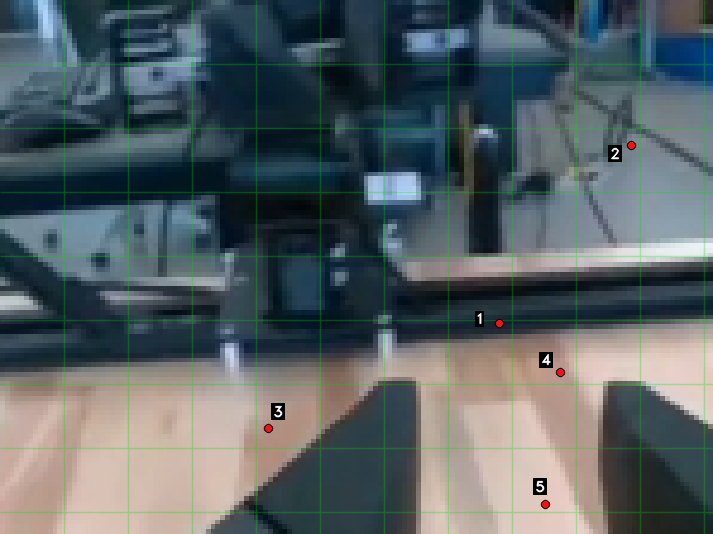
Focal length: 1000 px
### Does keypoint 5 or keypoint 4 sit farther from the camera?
Keypoint 4.

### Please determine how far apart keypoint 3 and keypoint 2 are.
Approximately 471.6 centimeters.

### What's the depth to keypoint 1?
Approximately 71.8 centimeters.

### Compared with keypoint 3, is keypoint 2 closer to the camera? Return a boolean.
False

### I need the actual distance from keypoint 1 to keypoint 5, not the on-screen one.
Approximately 22.7 centimeters.

